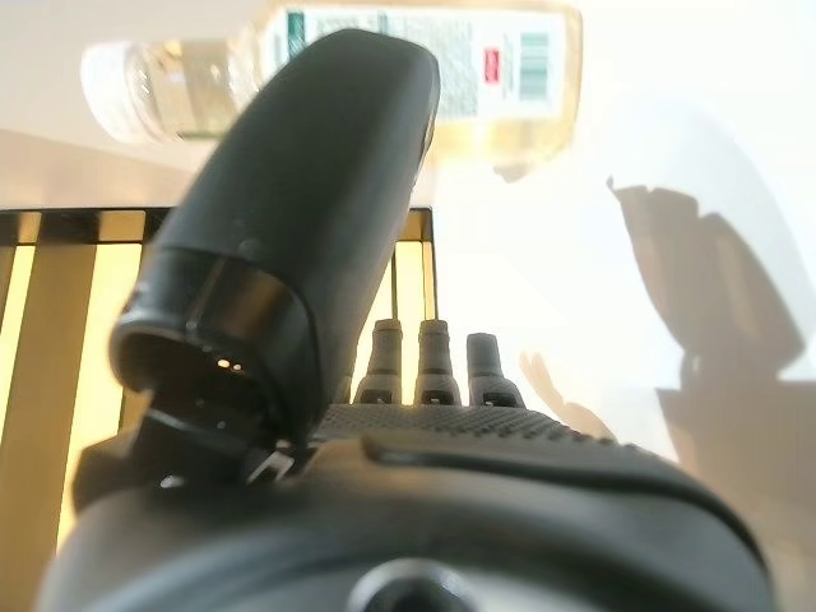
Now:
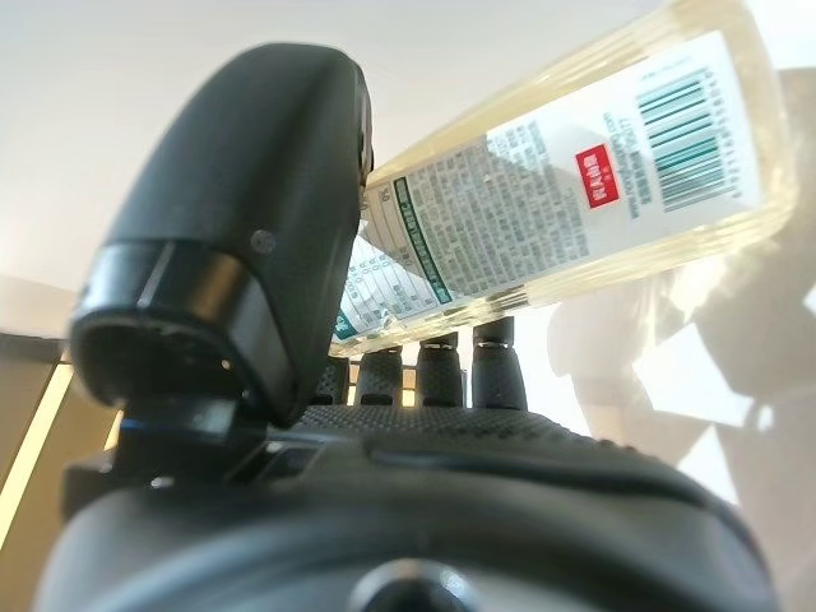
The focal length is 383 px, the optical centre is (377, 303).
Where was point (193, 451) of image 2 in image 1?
on the gripper
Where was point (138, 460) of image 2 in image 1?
on the gripper
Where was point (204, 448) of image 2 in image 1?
on the gripper
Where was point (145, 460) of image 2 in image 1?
on the gripper
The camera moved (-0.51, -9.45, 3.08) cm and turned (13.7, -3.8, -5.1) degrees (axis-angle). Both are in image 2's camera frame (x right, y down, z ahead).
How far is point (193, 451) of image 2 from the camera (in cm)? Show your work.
Match in image 1: it moves with the camera, so can't triangulate
Estimated depth ≈ 5.1 cm
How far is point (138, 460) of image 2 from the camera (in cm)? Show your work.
Match in image 1: it moves with the camera, so can't triangulate
Estimated depth ≈ 5.1 cm
